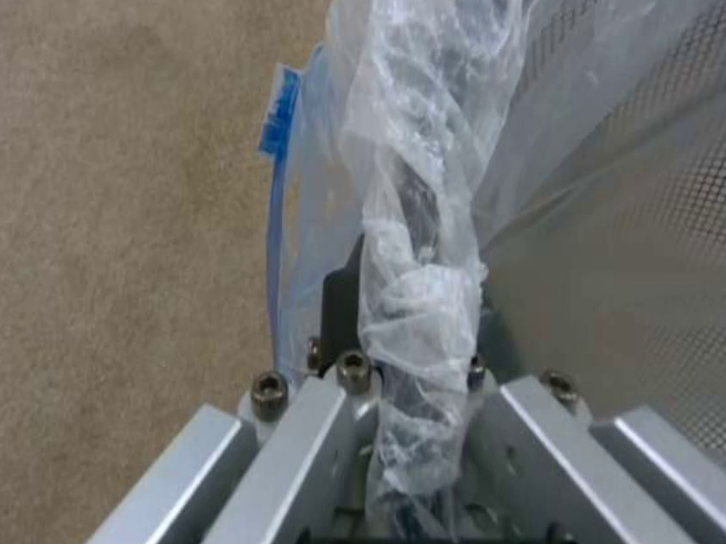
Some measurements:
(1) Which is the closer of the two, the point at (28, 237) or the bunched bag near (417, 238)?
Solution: The bunched bag near (417, 238).
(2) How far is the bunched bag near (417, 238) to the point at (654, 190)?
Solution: 17.1 centimeters.
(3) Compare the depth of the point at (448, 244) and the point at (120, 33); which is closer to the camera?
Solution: The point at (448, 244).
